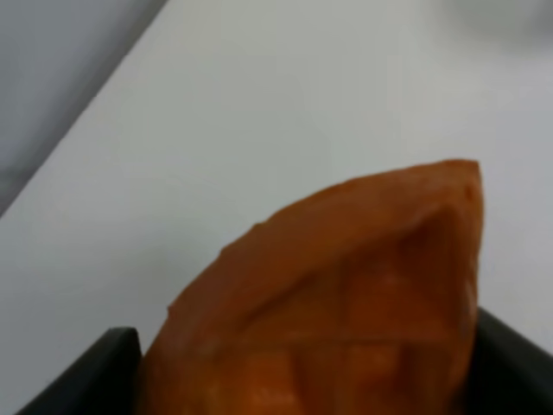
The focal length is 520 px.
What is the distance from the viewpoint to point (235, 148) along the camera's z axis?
10.20 inches

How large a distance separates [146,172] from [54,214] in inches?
2.23

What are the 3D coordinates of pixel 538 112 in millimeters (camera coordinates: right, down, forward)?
(114, -40, 230)

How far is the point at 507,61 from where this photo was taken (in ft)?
0.769

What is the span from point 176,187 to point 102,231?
0.047m

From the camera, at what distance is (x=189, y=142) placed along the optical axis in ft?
0.869

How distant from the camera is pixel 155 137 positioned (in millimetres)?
270

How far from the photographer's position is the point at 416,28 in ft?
0.799

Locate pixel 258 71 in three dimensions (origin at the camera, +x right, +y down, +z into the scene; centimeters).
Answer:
(-0.8, -6.5, 25.9)

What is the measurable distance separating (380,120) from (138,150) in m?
0.123

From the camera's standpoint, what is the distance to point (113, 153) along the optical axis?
0.274 metres

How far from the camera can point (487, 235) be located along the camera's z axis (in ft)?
0.759

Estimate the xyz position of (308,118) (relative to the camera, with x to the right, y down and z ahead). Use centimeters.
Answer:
(1.6, -4.1, 25.2)

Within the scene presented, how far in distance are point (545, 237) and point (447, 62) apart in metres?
0.088

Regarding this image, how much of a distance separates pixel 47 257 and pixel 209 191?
0.316 feet

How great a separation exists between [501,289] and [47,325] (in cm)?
22.5

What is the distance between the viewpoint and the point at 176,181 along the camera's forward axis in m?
0.266

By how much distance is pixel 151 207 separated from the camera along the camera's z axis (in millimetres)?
268
